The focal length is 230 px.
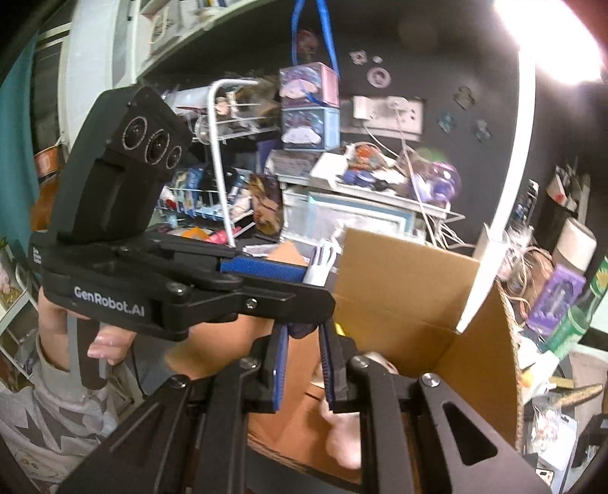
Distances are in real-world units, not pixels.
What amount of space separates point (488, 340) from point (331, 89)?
467 mm

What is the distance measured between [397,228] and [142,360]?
45.7cm

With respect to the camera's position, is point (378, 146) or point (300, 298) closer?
point (300, 298)

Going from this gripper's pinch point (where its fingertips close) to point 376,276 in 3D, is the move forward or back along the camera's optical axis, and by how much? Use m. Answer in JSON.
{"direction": "forward", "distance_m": 0.075}

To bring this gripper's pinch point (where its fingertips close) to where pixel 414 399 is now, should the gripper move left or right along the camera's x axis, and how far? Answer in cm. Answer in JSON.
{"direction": "right", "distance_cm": 3.6}

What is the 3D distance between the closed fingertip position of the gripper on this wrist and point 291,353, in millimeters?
72

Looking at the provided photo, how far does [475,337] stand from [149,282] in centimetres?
20.7

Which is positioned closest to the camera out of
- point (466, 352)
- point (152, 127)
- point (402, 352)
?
point (152, 127)

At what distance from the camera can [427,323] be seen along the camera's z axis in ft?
0.62

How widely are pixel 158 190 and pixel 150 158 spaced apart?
0.108 feet

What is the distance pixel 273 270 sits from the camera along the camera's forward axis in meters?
0.14

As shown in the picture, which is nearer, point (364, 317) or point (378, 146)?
point (364, 317)

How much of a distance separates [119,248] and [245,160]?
645 mm

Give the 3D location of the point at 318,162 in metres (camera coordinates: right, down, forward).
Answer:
(0.027, -0.168, 0.388)

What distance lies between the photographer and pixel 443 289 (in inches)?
6.93

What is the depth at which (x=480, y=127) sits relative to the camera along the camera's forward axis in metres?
0.32

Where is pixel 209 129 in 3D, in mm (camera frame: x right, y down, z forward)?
(-169, -229, 350)

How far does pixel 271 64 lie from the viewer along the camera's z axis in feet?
1.41

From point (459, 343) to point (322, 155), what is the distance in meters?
0.36

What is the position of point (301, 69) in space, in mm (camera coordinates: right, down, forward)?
(-4, -345, 326)

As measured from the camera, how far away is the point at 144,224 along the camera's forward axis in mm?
125

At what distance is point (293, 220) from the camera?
408 mm

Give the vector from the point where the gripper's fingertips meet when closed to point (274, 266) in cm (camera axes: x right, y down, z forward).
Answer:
(-1.8, -3.1, 1.2)

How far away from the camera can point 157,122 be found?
91mm

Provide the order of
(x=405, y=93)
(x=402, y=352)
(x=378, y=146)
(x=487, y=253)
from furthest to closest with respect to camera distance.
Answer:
(x=378, y=146) > (x=405, y=93) > (x=487, y=253) > (x=402, y=352)

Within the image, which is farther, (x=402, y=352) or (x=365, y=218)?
(x=365, y=218)

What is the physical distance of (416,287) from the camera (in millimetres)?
189
